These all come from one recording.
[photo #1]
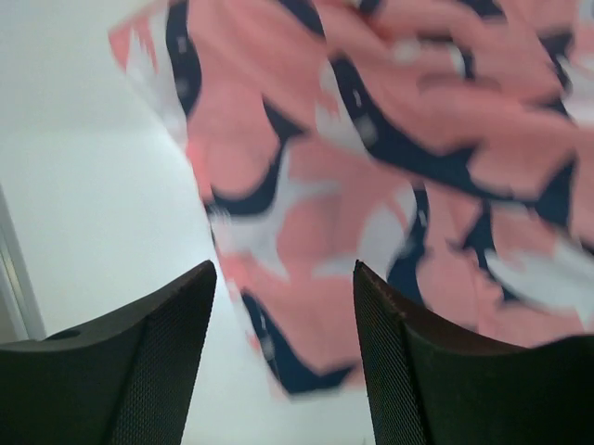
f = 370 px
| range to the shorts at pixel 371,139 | 23.4 cm |
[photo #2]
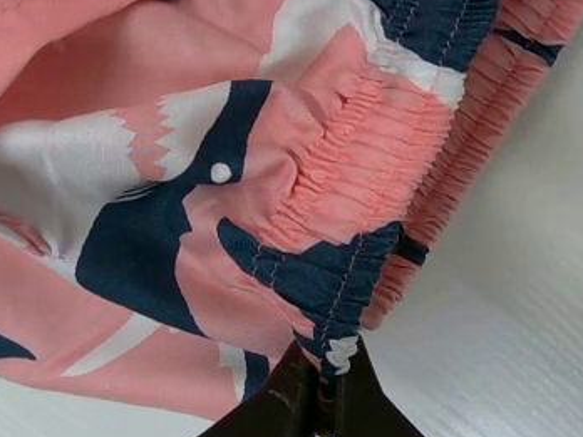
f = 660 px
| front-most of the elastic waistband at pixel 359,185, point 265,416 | Point 265,416 |
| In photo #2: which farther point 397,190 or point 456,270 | Point 456,270 |
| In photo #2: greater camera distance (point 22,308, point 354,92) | Point 22,308 |
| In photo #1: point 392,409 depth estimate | 8.4 cm |
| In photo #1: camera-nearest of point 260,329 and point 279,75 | Point 279,75 |
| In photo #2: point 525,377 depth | 18.8 cm |
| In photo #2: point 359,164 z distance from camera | 11.9 cm |
